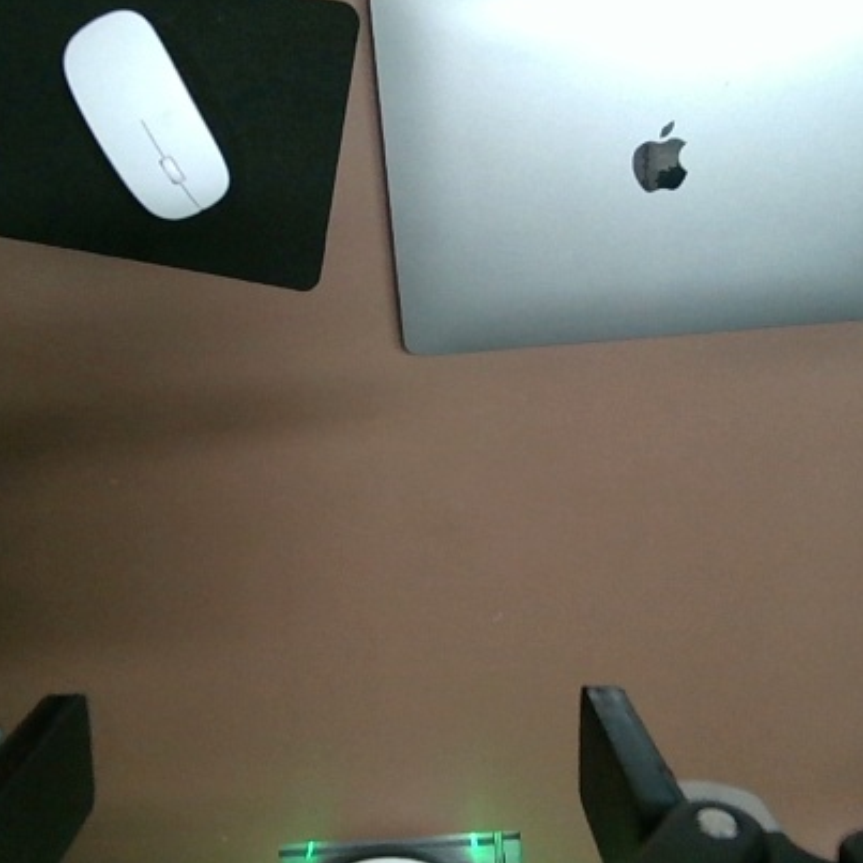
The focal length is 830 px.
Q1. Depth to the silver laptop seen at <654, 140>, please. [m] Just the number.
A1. 0.456

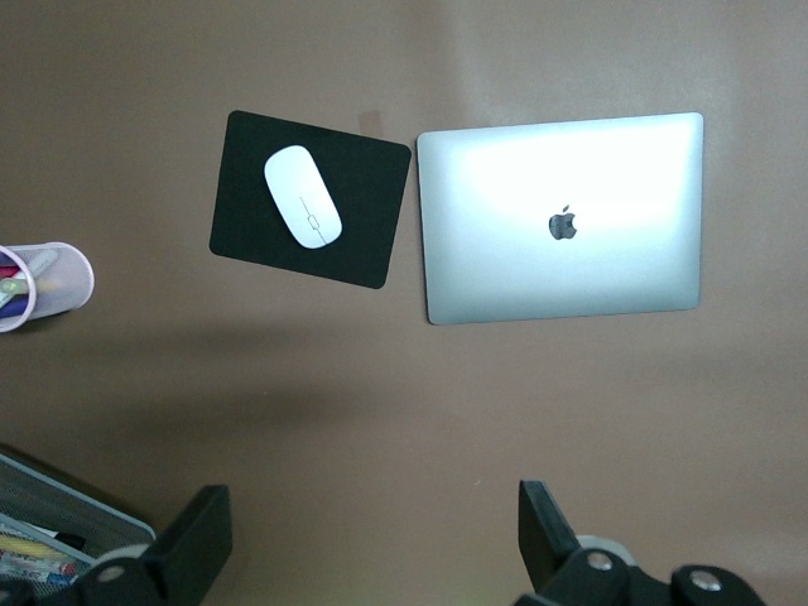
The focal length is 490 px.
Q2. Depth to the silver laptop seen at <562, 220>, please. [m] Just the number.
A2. 0.529

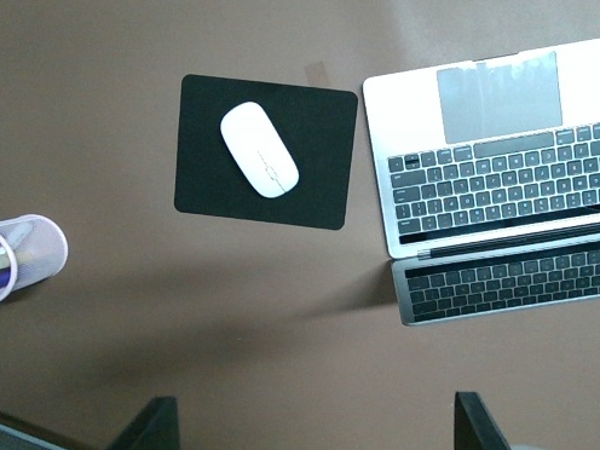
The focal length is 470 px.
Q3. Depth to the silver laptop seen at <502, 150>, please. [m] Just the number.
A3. 0.532

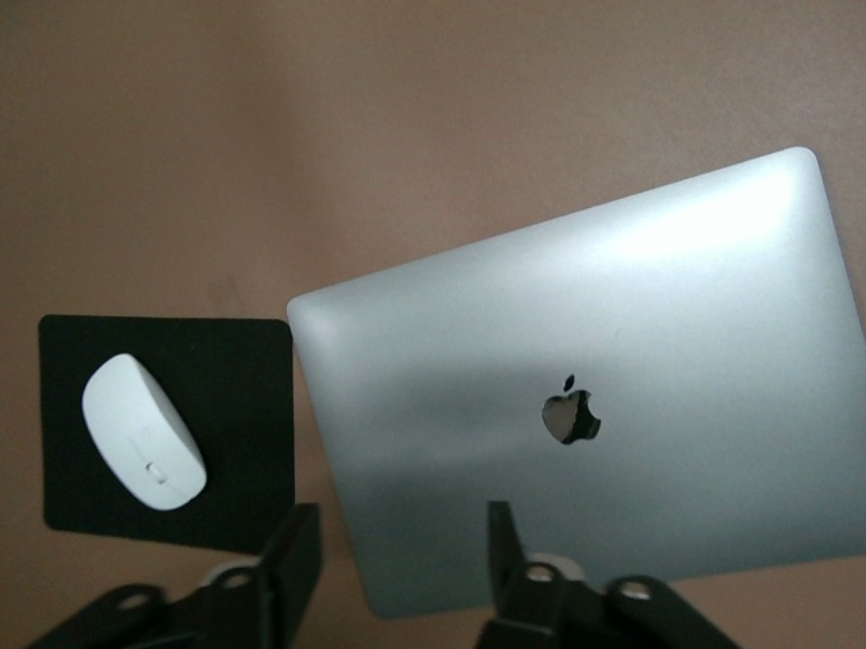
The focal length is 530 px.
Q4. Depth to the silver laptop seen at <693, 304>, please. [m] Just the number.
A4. 0.276

